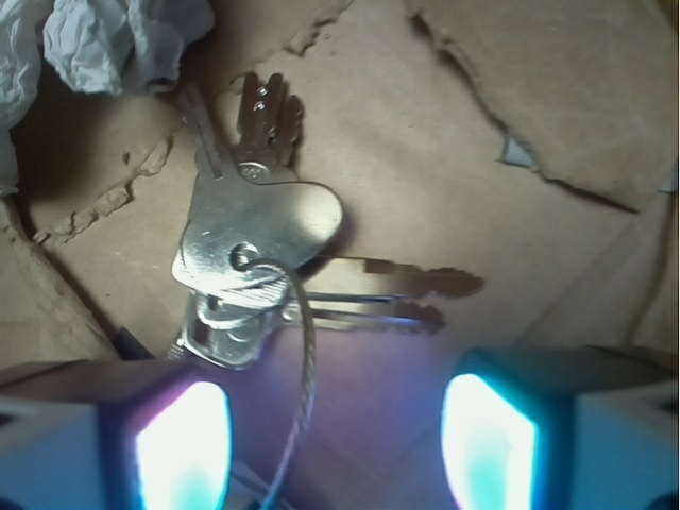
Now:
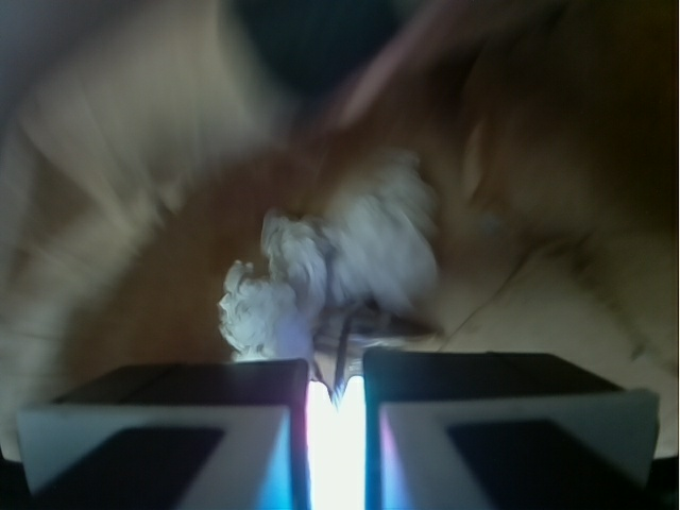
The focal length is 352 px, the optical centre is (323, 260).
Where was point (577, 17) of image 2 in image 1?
out of view
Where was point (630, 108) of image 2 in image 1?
out of view
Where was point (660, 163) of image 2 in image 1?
out of view
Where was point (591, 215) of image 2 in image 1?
out of view
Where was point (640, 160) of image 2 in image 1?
out of view
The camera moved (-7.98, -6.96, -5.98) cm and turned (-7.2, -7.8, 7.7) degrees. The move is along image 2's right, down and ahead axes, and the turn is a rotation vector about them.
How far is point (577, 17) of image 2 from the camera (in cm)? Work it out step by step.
In image 1: out of view, so can't triangulate
Depth by eye ≈ 11.1 cm
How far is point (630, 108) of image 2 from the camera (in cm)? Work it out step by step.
In image 1: out of view, so can't triangulate
Depth by eye ≈ 11.5 cm
